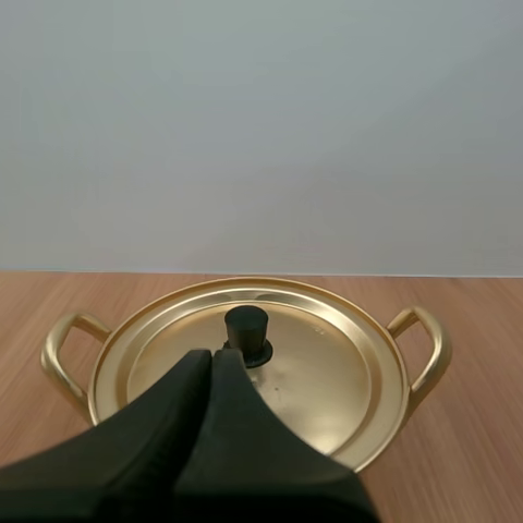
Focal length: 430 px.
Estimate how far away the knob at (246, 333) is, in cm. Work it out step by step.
Real span ≈ 3.3 cm
Endpoints: (243, 305), (251, 368)
Span in the image = √((251 - 243)² + (368 - 305)²) = 64 px
Distance = focal length × real span / span in the image = 430 × 3.3 / 64 = 22.2 cm
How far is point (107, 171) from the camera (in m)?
0.390
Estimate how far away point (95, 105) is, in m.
0.358
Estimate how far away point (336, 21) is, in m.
0.323
